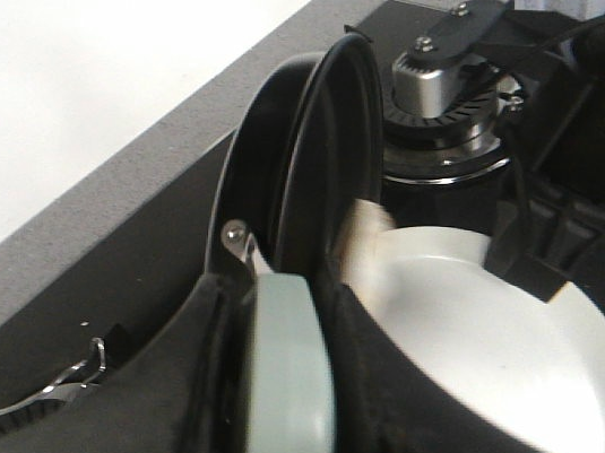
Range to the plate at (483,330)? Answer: Approx. 34.0 cm.
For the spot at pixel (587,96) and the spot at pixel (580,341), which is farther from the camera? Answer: The spot at pixel (580,341).
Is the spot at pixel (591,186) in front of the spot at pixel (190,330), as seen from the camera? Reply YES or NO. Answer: NO.
